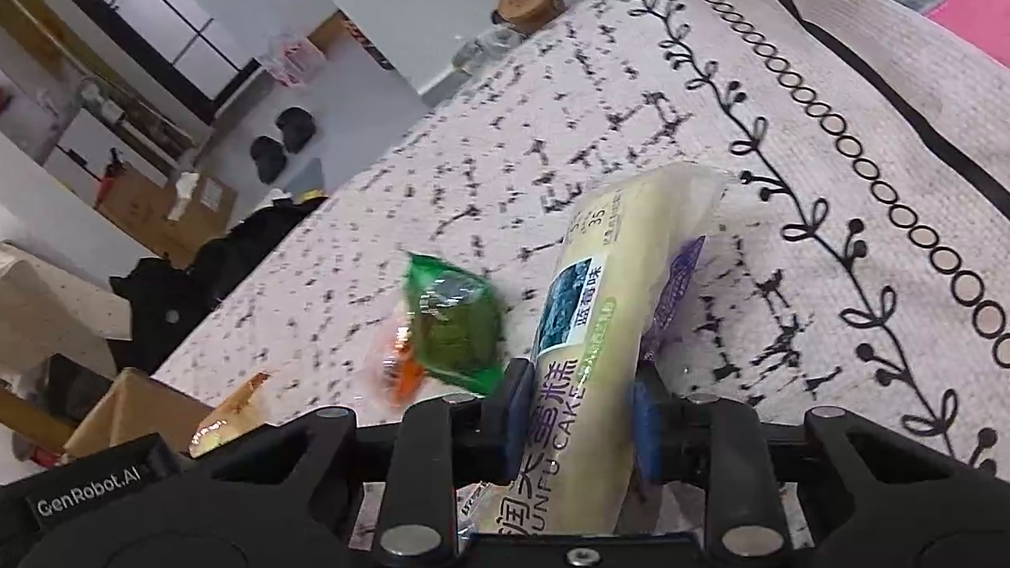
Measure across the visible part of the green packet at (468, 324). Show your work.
Real span ≈ 3.8 cm
Opposite edges: (408, 323), (503, 326)
Apparent span = √((503 − 408)² + (326 − 323)²) = 95 px
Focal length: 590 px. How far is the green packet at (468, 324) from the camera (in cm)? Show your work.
Depth = focal length × real span / apparent span = 590 × 3.8 / 95 = 23.6 cm
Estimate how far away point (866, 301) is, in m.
0.158
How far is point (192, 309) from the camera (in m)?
1.272
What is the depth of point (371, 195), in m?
0.352
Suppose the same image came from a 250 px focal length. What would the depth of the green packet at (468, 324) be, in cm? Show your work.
Depth = focal length × real span / apparent span = 250 × 3.8 / 95 = 10.0 cm
